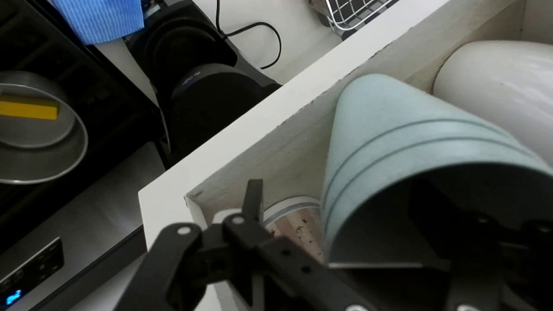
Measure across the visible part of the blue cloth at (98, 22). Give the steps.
True span ≈ 12.8 cm
Edge pixels: (68, 22), (143, 22)
Span in pixels = 143 − 68 = 75 px
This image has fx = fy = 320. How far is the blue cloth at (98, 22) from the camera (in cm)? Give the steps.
Distance from the camera = focal length × true span ÷ span in pixels = 320 × 12.8 ÷ 75 = 54.6 cm
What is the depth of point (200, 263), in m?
0.111
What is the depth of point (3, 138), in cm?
59.5
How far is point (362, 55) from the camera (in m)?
0.245
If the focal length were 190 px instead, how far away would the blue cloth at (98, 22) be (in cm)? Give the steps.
Distance from the camera = focal length × true span ÷ span in pixels = 190 × 12.8 ÷ 75 = 32.4 cm
